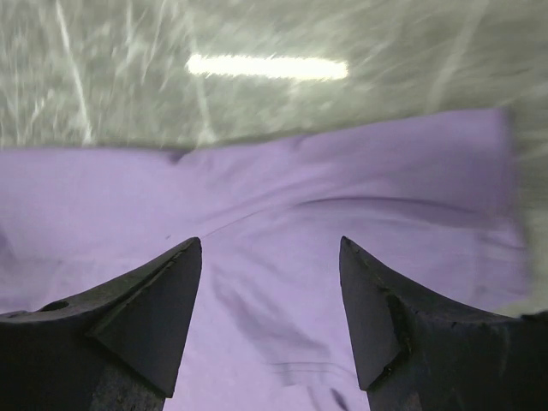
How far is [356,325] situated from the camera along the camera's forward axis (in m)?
0.111

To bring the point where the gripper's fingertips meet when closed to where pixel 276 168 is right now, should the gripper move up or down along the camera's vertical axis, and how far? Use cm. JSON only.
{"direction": "up", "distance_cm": 4.1}

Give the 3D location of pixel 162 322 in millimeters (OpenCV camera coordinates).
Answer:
(-35, 35, 100)

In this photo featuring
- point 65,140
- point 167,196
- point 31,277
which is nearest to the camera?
point 167,196

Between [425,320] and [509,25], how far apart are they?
0.514 feet

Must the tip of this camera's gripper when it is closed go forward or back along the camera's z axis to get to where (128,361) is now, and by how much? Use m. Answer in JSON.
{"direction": "back", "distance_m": 0.071}

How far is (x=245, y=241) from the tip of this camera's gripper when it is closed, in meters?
0.097

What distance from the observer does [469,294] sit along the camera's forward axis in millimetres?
199

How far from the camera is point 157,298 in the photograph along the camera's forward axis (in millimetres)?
96

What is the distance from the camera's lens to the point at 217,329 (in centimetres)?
28.8

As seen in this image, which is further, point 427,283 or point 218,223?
point 218,223

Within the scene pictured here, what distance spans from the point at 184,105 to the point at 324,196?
0.112 m

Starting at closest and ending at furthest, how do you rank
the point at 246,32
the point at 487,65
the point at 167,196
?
the point at 487,65
the point at 246,32
the point at 167,196

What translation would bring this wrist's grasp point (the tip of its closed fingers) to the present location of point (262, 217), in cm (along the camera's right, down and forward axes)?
(-0.7, -0.9, 8.2)

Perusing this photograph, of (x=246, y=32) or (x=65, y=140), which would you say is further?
(x=65, y=140)

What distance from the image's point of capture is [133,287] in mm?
88

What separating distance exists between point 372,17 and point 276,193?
11.3 centimetres

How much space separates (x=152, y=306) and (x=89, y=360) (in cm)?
3.0

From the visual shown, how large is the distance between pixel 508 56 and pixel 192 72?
0.175 meters

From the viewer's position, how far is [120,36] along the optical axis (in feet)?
0.741

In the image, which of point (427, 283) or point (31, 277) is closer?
point (427, 283)

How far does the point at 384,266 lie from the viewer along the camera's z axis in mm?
106

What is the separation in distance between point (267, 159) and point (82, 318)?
165 millimetres

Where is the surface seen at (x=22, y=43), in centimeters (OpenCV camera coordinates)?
(-20.1, -12.5, 25.9)

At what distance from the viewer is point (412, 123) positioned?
7.06 inches

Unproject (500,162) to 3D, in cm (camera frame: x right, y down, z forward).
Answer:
(11.2, -2.1, 17.0)

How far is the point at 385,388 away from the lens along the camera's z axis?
0.262ft
